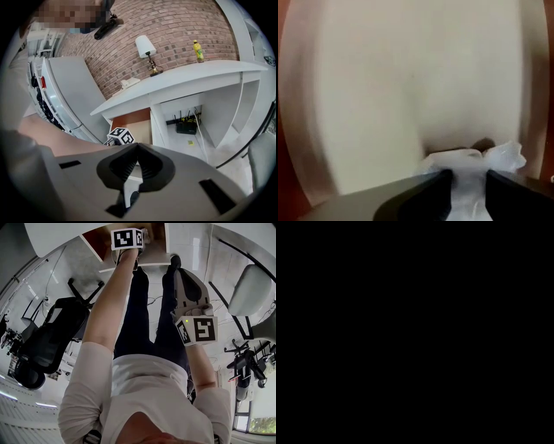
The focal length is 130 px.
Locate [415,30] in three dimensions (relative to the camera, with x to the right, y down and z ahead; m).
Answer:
(-0.003, -0.052, 0.083)

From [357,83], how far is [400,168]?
2.45 inches

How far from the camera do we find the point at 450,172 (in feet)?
0.313

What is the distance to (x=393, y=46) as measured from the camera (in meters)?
0.084

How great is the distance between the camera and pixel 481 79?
0.088 metres

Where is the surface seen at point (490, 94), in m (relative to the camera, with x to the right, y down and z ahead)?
(0.056, -0.013, 0.090)

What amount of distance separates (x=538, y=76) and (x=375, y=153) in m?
0.156

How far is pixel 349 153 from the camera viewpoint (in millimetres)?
91

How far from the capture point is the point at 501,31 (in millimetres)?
82

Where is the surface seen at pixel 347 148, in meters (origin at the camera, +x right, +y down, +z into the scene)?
(-0.046, 0.024, 0.091)

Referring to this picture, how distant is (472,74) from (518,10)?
8.2 centimetres

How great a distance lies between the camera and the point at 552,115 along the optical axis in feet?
0.300

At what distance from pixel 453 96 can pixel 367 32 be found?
71 millimetres

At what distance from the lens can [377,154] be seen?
3.63 inches

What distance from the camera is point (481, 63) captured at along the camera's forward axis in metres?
0.086

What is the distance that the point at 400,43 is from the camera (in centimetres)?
8.4

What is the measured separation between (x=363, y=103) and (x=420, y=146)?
4.6 cm

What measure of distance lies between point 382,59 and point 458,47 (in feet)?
0.168
